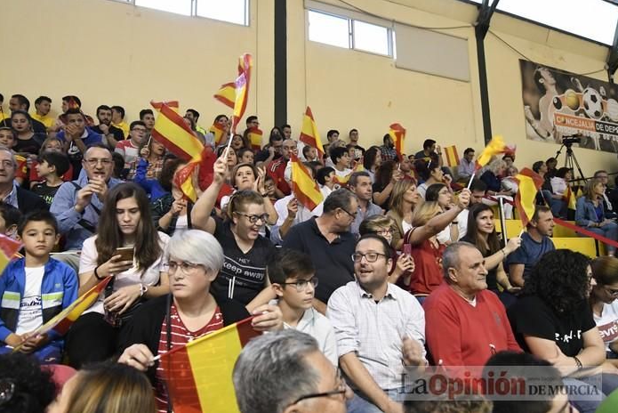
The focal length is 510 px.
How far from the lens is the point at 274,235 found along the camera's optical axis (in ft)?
14.9

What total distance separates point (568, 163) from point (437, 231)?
1032cm

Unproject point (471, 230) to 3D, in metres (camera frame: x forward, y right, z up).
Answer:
(4.08, 1.29, -0.19)

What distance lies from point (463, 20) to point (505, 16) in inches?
47.5

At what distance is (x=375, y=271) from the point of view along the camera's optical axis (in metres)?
2.66

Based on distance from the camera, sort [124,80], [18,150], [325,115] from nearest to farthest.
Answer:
[18,150], [124,80], [325,115]

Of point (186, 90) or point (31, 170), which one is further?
point (186, 90)

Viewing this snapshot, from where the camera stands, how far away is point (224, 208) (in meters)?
3.33

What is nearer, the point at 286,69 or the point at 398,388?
the point at 398,388

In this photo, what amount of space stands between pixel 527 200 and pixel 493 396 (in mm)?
3018

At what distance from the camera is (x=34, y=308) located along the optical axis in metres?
2.47

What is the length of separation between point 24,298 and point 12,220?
0.72m

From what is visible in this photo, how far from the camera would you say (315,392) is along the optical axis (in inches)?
49.8

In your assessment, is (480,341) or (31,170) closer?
(480,341)

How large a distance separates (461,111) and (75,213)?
9.64 meters

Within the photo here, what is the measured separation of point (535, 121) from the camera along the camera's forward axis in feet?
39.7

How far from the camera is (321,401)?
1.26 m

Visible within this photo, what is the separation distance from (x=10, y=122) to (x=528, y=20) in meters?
11.3

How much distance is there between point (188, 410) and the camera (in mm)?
1876

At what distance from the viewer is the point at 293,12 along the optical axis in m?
9.68

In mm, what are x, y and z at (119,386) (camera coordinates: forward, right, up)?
(1307, -482, -458)

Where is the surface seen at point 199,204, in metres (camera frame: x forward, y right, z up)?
(2.80, -0.60, 0.01)

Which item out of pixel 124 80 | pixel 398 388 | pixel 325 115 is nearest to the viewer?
pixel 398 388
